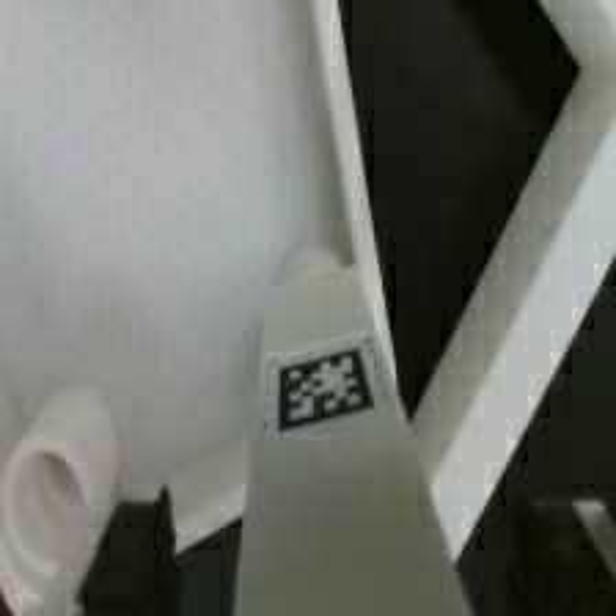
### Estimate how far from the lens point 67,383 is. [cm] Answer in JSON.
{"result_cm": 17.3}

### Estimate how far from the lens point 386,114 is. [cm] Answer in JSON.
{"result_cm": 16.3}

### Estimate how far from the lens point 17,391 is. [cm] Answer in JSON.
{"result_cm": 17.3}

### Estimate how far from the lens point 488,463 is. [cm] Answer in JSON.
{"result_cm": 15.5}

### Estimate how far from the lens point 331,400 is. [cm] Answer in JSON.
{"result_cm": 8.9}

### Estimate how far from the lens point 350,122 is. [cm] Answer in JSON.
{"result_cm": 14.4}

